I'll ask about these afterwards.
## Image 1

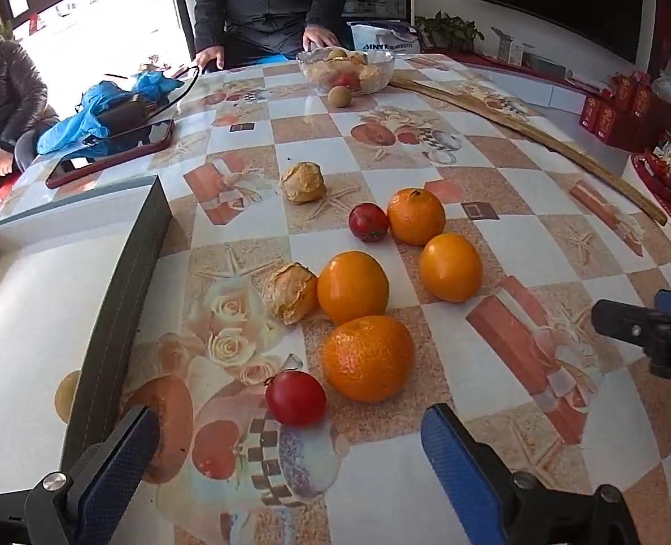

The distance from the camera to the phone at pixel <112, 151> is three hundred seventeen millimetres.
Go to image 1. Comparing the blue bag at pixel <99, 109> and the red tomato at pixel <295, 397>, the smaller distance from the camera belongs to the red tomato.
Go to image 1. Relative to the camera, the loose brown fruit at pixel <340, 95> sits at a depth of three hundred fifty-five millimetres.
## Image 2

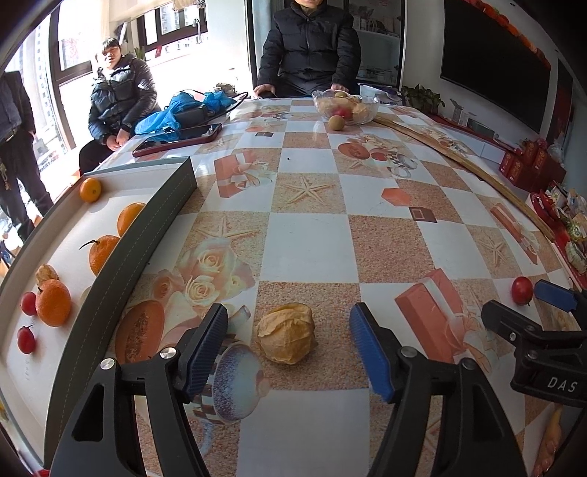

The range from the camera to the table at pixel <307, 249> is one hundred fifty-six millimetres.
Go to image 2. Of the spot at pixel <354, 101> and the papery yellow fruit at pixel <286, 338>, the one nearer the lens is the papery yellow fruit at pixel <286, 338>.
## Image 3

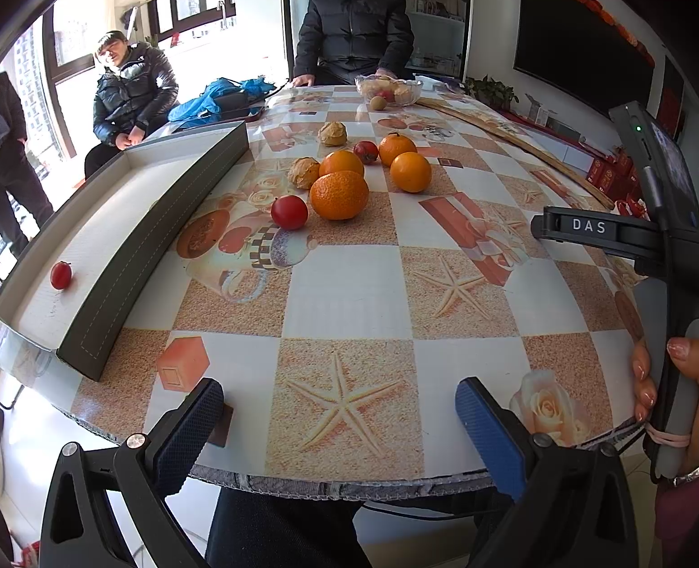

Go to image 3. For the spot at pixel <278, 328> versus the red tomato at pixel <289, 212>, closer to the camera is the spot at pixel <278, 328>.
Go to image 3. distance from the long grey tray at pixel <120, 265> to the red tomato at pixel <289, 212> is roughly one hundred ten millimetres
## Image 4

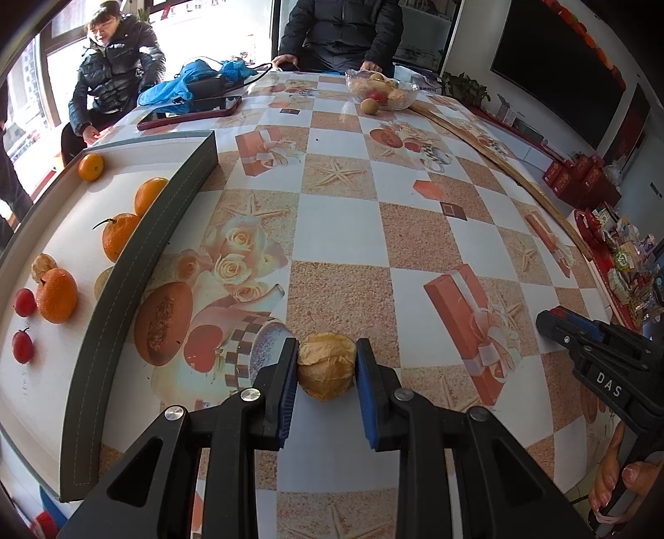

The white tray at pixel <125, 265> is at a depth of one hundred nine millimetres.
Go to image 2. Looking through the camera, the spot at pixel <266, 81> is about nine hundred twenty-seven millimetres away.
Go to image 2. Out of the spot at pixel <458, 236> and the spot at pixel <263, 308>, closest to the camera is the spot at pixel <263, 308>.
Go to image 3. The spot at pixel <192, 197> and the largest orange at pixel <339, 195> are one hundred twenty-three millimetres apart.
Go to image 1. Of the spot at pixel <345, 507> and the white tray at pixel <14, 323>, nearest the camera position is the spot at pixel <345, 507>.
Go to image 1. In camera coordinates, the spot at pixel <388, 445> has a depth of one hundred thirty millimetres.
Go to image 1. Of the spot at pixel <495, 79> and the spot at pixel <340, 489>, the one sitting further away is the spot at pixel <495, 79>.
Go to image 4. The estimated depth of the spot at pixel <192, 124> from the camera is two hundred sixty-one millimetres.
